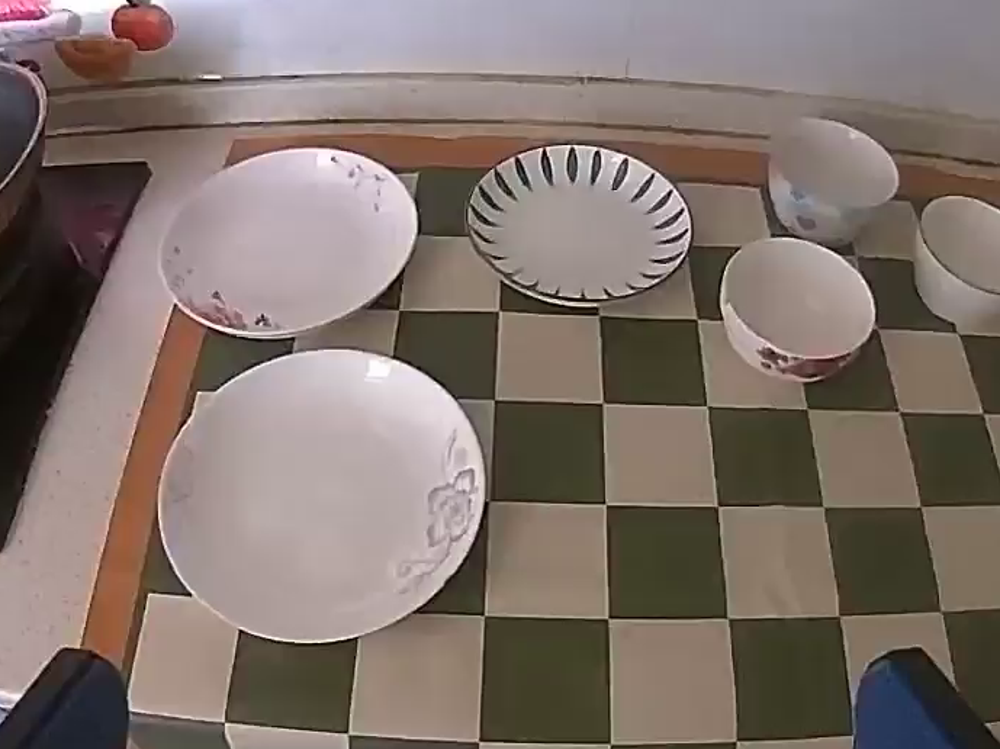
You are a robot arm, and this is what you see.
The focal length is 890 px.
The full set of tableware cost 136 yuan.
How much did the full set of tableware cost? The full set of tableware cost 136 yuan.
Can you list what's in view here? There are three plates, three bowls, a checkered mat, part of a dark pan, some reddish and orange items in the back corner, and two dark blue gripper tips.
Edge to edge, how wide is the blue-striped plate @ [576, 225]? 7.1 in
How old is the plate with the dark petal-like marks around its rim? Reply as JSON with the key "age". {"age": "can't tell from the photo"}
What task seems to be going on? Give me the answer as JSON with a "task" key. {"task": "apparently handling or arranging dishes on a kitchen counter with a gripper"}
